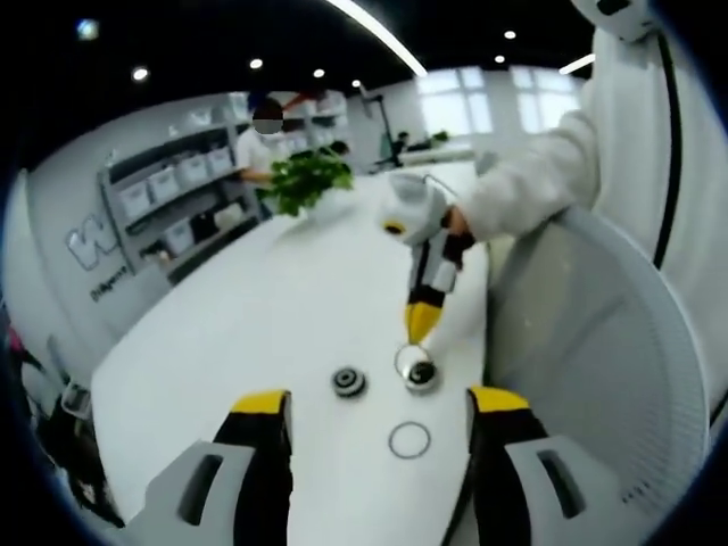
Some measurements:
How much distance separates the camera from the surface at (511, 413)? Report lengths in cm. The depth is 7.3 cm.
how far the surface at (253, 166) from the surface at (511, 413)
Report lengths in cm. 177.0 cm or so.
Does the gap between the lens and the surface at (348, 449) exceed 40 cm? no
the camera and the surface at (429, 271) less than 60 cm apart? yes
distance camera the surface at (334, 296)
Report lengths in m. Roughly 0.476 m from the viewpoint.
